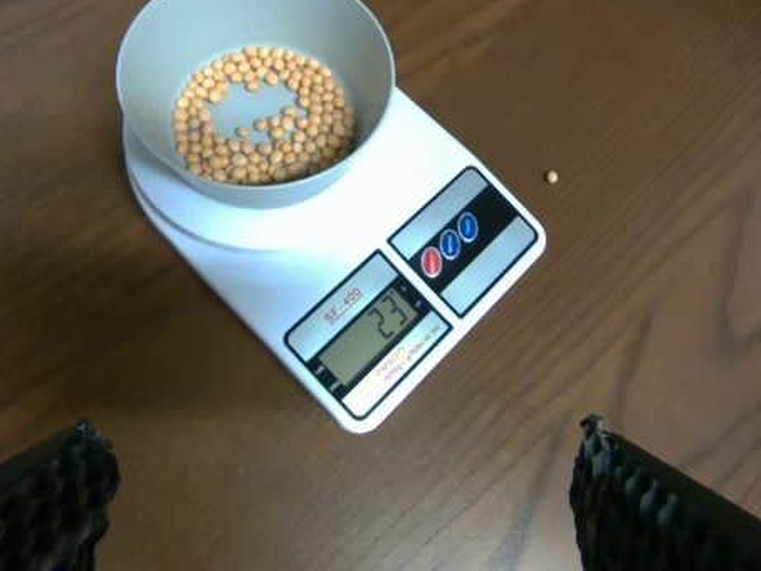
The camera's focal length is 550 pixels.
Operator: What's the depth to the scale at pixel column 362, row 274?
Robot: 10.8 in
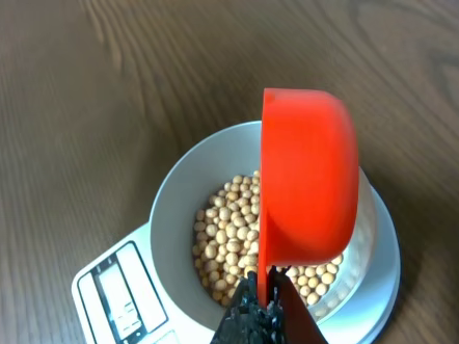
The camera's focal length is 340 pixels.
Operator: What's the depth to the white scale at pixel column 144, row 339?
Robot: 8.8 in
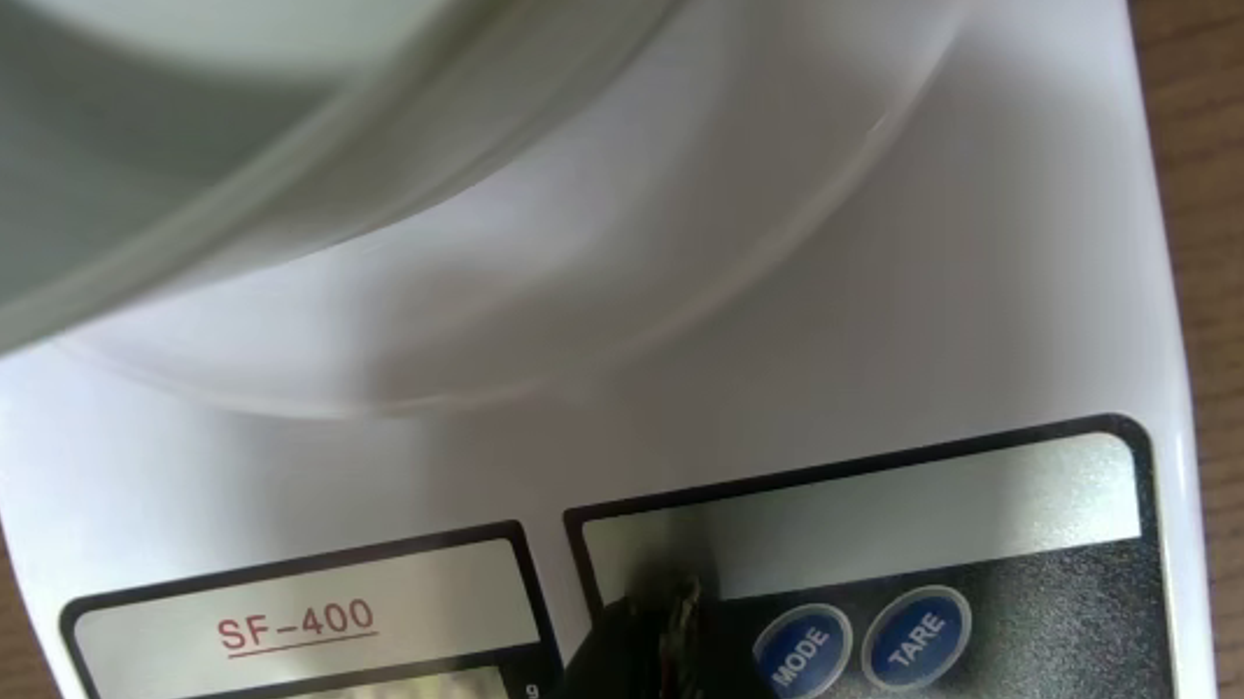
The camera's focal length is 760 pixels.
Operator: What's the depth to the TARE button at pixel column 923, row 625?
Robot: 3.6 in
